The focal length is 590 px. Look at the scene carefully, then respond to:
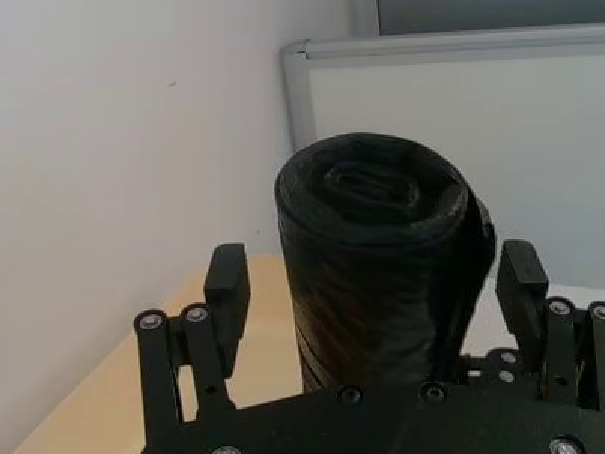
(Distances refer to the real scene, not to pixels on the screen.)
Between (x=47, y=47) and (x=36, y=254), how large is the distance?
148 millimetres

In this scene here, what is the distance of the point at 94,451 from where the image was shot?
1.538ft

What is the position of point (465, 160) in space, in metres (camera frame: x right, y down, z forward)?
(0.211, -0.087, 0.747)

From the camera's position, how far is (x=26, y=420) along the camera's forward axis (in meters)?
0.46

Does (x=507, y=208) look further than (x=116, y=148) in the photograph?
Yes

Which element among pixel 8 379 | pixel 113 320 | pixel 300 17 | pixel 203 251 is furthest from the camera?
pixel 300 17

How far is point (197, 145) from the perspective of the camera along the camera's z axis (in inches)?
23.91

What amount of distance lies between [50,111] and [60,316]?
6.16 inches

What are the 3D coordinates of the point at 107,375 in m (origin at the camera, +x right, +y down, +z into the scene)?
(-0.156, 0.120, 0.502)

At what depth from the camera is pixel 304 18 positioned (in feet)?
2.58

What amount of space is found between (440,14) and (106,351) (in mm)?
791

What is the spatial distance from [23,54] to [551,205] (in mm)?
613

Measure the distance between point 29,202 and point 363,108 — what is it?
431 mm

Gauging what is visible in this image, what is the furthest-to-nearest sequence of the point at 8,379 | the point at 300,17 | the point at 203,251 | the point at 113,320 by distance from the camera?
the point at 300,17, the point at 203,251, the point at 113,320, the point at 8,379

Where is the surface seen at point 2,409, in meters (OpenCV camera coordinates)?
(-0.209, 0.128, 0.441)

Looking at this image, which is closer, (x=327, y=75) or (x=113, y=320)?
(x=113, y=320)

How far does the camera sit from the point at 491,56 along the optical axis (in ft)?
2.23

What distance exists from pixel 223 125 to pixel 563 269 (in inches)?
19.25

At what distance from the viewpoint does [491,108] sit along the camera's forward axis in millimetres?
709

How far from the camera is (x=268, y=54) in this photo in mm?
713

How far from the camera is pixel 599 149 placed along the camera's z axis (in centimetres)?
69.0

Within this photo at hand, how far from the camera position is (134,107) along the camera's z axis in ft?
1.70
